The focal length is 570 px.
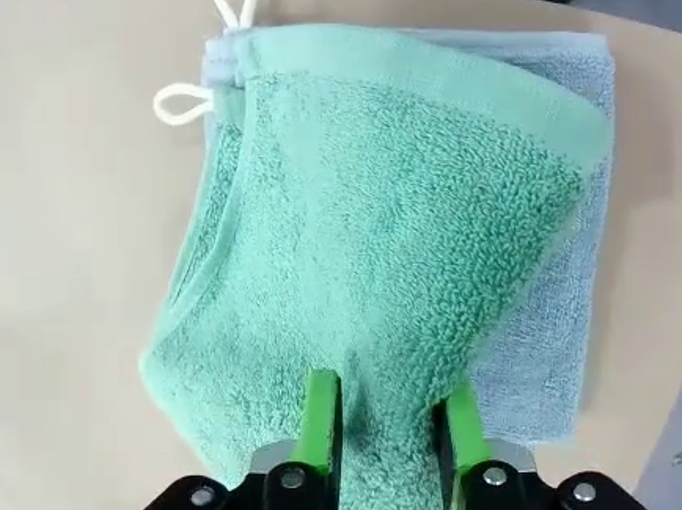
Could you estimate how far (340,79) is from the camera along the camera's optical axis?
17.9 cm

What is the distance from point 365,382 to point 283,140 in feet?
0.304

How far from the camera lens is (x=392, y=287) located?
0.158m

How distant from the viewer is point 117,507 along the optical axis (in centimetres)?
42.9

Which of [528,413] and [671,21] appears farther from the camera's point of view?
[671,21]

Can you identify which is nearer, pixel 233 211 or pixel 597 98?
pixel 597 98

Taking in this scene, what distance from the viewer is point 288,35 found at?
0.650 feet

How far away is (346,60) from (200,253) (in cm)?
9.7

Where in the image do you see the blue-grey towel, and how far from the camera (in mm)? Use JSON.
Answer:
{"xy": [549, 344], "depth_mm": 212}

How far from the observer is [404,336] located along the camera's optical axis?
0.154 metres

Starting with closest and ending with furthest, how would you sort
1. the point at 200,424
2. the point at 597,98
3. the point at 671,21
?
1. the point at 597,98
2. the point at 200,424
3. the point at 671,21

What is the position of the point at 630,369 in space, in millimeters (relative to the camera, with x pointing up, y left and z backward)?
(-51, -128, -227)

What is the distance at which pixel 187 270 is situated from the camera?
227 millimetres

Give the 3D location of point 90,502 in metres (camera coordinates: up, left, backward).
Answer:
(-0.222, 0.229, -0.448)

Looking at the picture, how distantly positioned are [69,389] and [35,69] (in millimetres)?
237

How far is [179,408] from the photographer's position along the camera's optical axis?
21.5cm

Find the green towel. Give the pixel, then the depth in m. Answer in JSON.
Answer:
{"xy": [385, 251], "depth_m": 0.162}

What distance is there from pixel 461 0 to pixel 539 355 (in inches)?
5.83

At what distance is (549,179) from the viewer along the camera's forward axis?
0.147m
